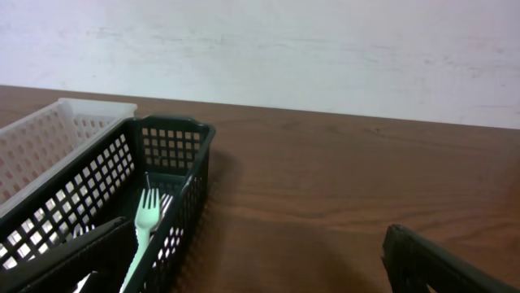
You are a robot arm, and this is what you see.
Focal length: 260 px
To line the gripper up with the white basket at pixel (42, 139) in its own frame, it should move 28.5 centimetres to the left and 6.5 centimetres down.
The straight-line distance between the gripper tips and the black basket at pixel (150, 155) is 31.6 centimetres.
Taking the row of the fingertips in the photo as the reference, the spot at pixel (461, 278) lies below it.
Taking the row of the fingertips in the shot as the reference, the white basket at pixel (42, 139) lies above it.
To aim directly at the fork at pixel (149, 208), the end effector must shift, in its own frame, down.
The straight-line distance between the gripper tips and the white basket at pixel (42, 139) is 37.9 centimetres.
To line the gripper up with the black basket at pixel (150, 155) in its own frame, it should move 15.3 centimetres to the left and 9.6 centimetres down.
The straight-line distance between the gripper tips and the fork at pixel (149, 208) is 25.8 centimetres.
